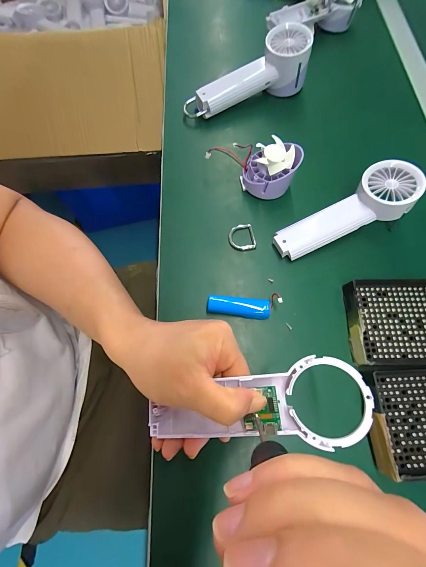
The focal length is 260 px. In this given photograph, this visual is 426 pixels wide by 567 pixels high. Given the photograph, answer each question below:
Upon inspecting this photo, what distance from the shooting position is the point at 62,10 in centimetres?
70.4

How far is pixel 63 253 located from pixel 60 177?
2.101ft

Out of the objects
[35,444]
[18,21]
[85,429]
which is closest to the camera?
[35,444]

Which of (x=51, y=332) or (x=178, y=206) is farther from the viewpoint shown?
(x=178, y=206)

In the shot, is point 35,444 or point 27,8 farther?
point 27,8

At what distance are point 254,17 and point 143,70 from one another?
0.929ft

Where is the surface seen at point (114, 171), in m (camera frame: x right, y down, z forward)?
(-0.276, -0.318, 0.734)

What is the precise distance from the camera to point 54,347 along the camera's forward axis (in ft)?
1.13

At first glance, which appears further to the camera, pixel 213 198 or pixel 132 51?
pixel 132 51

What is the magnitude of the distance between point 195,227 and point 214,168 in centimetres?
9.9

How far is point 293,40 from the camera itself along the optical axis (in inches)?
13.72

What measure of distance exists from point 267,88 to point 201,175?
0.17 m

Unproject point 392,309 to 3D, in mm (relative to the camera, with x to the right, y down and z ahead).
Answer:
(194, 27, 278)

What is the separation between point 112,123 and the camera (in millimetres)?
549

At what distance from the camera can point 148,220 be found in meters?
1.18

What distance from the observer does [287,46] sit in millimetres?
347

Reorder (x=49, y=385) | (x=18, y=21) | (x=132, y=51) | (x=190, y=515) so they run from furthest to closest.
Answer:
(x=18, y=21), (x=132, y=51), (x=49, y=385), (x=190, y=515)

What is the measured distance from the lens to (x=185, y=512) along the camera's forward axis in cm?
20.3

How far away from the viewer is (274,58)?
34.8 cm

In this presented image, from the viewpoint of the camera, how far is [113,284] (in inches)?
10.20

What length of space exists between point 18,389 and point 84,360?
0.354 ft

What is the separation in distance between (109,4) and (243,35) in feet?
1.41

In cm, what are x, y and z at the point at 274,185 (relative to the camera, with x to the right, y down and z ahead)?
(7.4, -12.0, 31.2)
